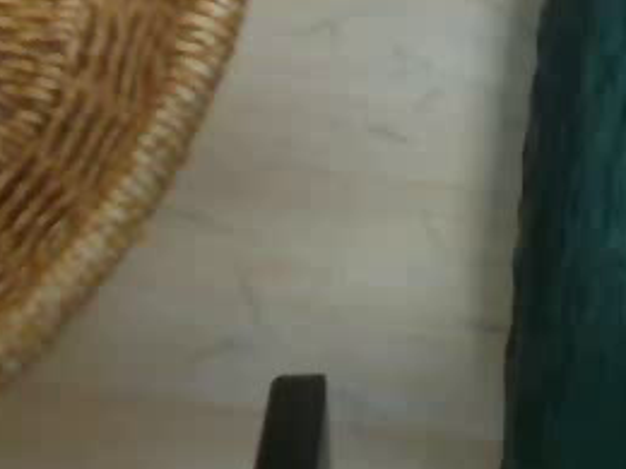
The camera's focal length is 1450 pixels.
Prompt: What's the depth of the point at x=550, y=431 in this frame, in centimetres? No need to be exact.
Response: 28 centimetres

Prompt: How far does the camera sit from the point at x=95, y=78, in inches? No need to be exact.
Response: 13 inches

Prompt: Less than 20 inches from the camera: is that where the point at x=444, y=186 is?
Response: yes

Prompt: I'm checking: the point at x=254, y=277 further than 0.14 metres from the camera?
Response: yes

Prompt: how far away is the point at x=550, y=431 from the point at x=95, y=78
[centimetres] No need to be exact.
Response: 13 centimetres

